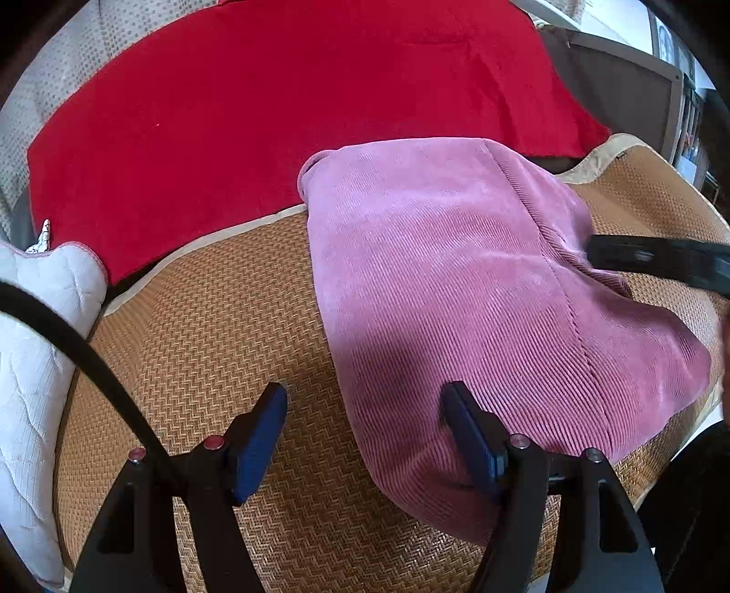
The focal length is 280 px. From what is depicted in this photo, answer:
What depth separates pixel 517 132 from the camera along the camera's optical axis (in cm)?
34.8

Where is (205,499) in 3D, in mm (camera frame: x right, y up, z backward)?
(-40, -48, -52)

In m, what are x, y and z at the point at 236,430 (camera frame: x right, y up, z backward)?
(-0.044, -0.041, -0.084)

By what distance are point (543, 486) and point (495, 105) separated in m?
0.500

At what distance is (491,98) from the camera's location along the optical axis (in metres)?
0.322

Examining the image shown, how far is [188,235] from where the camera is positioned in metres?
0.329

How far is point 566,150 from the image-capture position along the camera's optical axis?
1.222ft

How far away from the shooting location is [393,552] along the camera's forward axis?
0.111 meters

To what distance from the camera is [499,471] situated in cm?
6.7

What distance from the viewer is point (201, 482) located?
58 mm

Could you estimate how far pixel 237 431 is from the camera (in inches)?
3.30

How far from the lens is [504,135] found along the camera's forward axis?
13.60 inches

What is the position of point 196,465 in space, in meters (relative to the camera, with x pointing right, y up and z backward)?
(-0.050, -0.046, -0.064)
